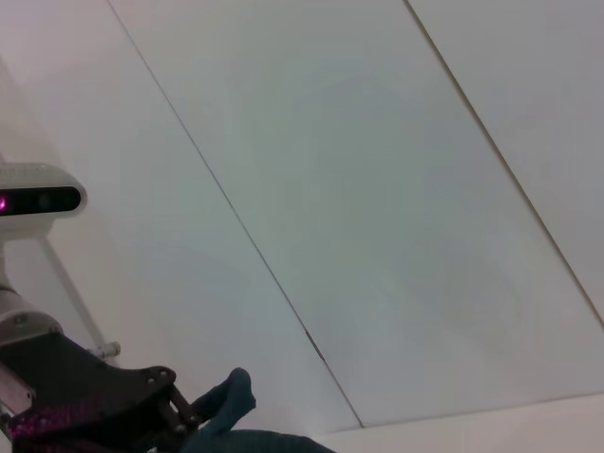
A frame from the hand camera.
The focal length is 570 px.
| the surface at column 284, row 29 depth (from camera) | 0.578 metres |
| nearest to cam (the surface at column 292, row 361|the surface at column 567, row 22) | The surface at column 567, row 22 |
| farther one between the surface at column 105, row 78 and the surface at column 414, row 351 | The surface at column 105, row 78 |
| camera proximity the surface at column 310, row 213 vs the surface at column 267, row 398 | The surface at column 310, row 213 |
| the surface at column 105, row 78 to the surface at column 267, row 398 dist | 0.531 metres |
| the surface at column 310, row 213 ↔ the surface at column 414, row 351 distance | 0.192 metres |
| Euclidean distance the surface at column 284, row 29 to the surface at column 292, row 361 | 0.438 metres |
